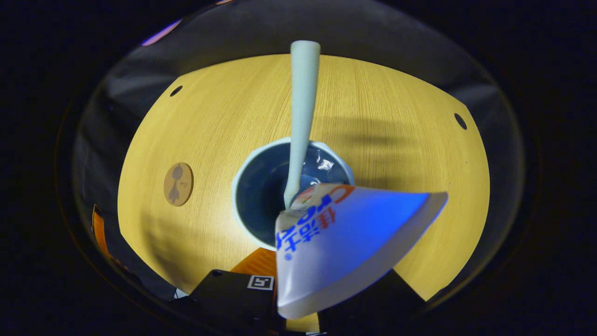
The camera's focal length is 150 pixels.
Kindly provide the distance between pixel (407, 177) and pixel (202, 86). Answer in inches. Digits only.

20.3

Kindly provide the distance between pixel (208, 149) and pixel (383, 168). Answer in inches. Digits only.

10.9

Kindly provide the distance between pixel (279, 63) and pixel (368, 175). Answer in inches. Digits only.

13.5

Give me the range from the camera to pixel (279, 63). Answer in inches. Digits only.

10.6

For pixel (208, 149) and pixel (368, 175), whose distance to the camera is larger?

pixel (208, 149)

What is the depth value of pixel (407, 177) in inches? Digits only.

7.1

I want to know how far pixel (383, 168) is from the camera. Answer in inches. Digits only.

7.4

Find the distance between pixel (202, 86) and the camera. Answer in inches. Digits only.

10.9

